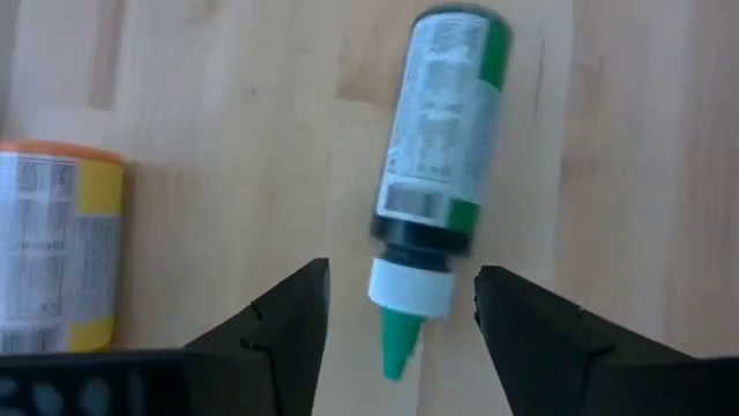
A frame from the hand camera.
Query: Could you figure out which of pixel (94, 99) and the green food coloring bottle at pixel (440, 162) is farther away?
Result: pixel (94, 99)
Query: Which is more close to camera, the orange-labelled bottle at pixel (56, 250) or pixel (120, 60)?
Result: orange-labelled bottle at pixel (56, 250)
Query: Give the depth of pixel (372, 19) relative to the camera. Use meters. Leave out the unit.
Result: 0.166
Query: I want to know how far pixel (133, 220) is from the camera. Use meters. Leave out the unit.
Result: 0.157
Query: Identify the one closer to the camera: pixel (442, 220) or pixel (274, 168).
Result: pixel (442, 220)
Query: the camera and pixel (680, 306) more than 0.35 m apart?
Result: No
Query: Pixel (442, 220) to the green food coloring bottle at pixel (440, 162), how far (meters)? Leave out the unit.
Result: 0.019
